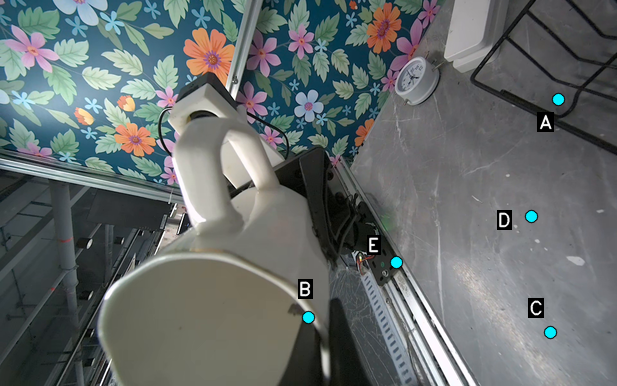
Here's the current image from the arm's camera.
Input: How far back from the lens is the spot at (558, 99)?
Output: ~29 cm
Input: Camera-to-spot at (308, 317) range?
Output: ~7 cm
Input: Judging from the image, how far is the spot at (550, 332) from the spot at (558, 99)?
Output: ~28 cm
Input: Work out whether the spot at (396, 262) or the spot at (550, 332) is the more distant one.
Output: the spot at (396, 262)
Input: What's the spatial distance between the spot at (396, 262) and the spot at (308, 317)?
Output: ~42 cm
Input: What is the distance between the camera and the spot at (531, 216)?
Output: ~29 cm
